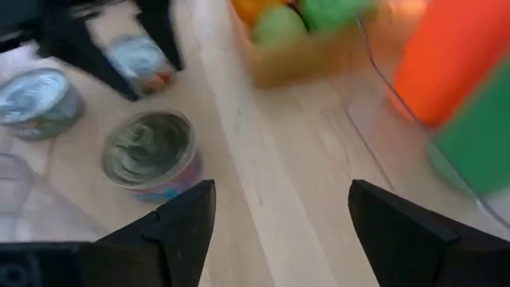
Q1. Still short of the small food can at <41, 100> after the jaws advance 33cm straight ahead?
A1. no

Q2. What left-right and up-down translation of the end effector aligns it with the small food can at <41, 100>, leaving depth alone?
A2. left 24.5cm; up 0.3cm

